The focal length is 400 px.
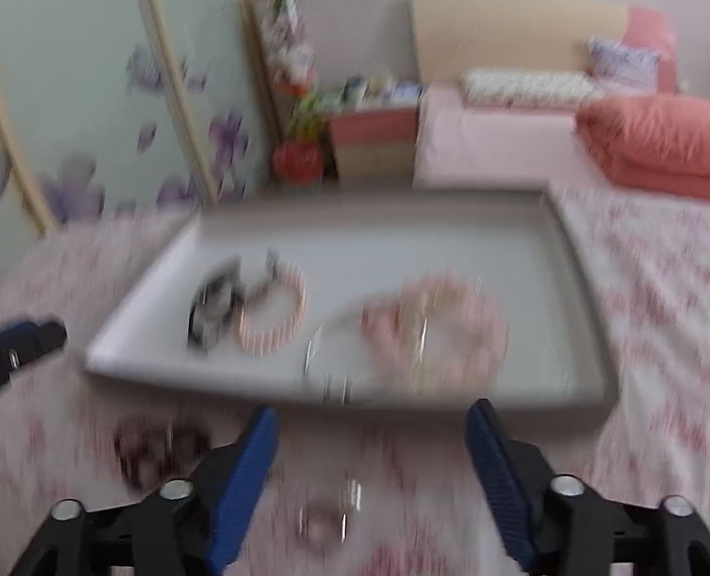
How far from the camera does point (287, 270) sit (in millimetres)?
304

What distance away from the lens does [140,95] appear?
1178mm

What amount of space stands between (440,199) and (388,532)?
0.815 feet

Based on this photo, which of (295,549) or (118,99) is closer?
(295,549)

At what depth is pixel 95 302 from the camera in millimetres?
332

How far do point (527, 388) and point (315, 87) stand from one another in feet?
7.049

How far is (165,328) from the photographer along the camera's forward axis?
276mm

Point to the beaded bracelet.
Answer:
(458,335)

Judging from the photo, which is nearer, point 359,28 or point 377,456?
point 377,456

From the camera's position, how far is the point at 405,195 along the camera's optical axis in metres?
0.320

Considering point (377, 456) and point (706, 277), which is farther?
point (706, 277)

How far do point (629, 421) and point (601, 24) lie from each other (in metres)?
2.220

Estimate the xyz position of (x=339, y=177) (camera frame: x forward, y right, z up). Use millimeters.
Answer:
(2050, -82, 581)

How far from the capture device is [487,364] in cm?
18.1

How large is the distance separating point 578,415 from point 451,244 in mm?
174

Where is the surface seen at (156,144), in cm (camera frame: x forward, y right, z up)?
(130.1, -74.6, 54.6)

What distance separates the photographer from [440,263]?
279 mm

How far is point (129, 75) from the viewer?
1106mm
